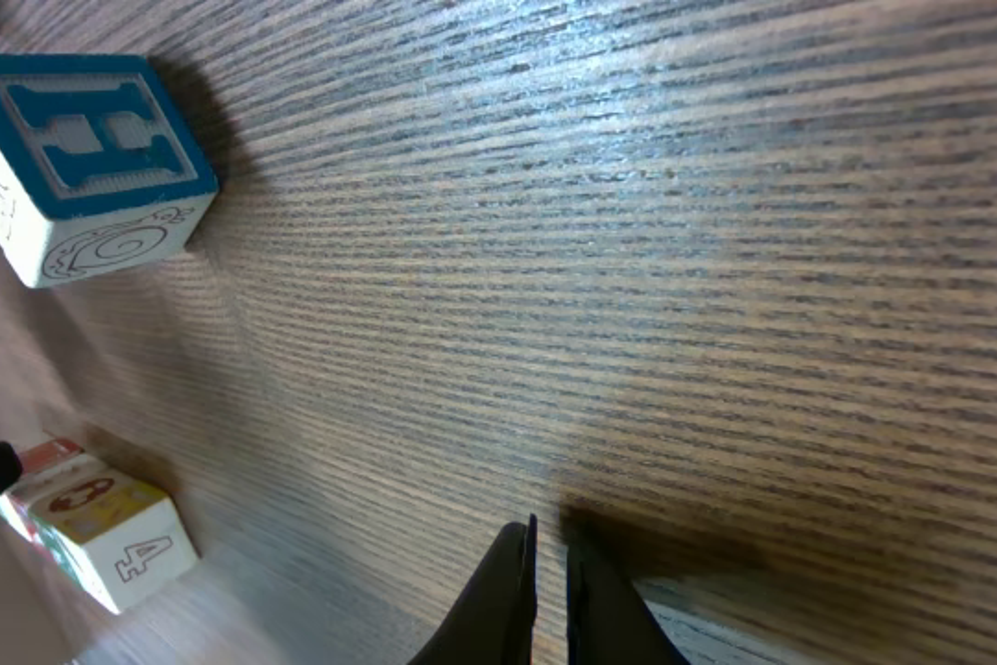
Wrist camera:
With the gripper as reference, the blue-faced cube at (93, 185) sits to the left.
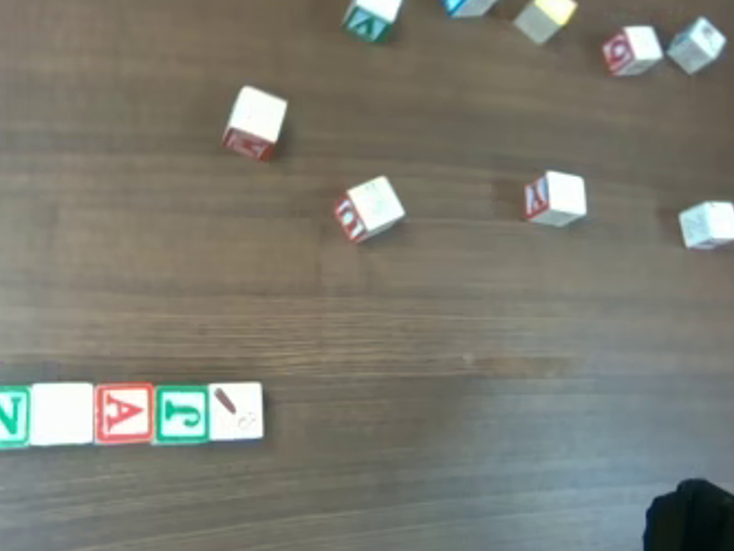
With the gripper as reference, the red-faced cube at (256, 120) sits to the left.
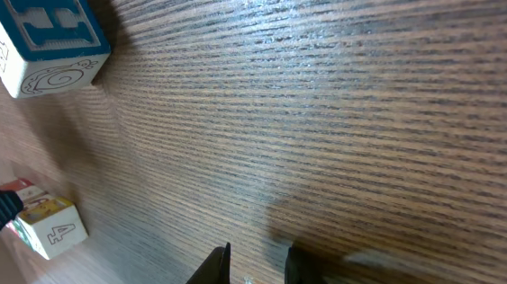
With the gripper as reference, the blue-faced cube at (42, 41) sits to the left.
